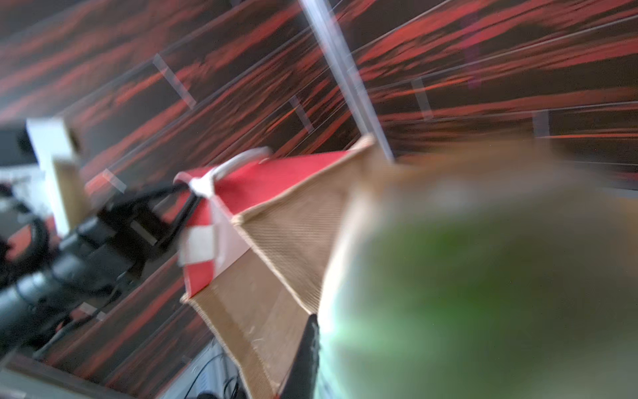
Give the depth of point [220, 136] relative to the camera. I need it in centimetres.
57.2cm.

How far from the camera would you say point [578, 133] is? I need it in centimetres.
38.6cm.

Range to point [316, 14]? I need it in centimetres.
60.7cm.

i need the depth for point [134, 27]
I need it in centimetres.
45.5cm.

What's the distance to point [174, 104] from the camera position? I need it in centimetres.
51.1cm.

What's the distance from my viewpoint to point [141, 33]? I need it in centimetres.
46.1cm.

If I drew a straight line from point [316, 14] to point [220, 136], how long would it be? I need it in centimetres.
40.3cm.

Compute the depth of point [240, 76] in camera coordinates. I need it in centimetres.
56.6cm.

